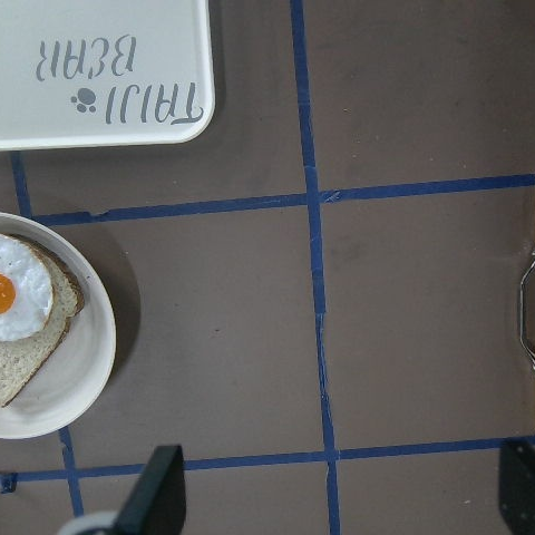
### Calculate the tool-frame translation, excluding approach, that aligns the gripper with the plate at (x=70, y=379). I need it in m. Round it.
0.22m to the left, then 0.08m down

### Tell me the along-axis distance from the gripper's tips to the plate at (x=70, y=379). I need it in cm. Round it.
30cm

